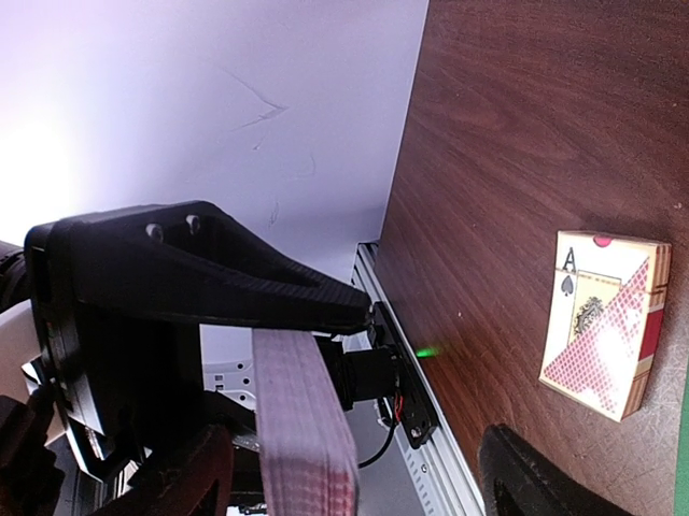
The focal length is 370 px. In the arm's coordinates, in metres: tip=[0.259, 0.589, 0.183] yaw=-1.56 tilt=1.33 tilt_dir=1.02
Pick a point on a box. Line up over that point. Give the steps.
Box: pixel (610, 278)
Spot straight below the gripper: (644, 373)
Error right in the image ≈ -0.015 m
Error up in the image ≈ 0.047 m
Image right, in the arm's axes = (cos(yaw), sin(yaw)) = (cos(-1.56), sin(-1.56)) = (0.011, -1.000)
Image up, in the arm's axes = (-sin(yaw), cos(yaw)) = (1.000, 0.011)
Move = error right × image right + error up × image up = -0.015 × (0.011, -1.000) + 0.047 × (1.000, 0.011) = (0.047, 0.016) m
Goal = tip + move = (0.259, 0.589) + (0.047, 0.016) = (0.306, 0.605) m
Distance to move = √(0.047² + 0.016²) = 0.050 m
Lined up to begin with (within 0.02 m)? 0.050 ≥ 0.02, so no
